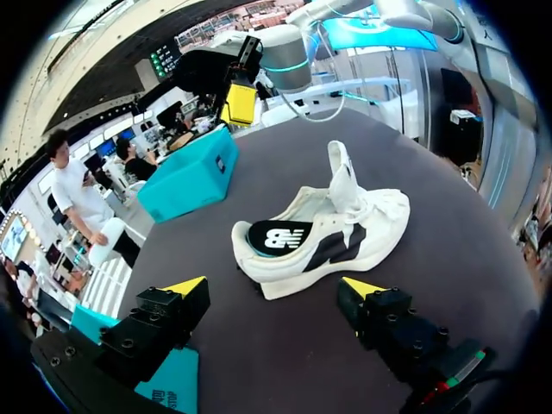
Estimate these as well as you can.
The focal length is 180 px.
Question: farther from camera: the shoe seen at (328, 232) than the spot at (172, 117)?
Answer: No

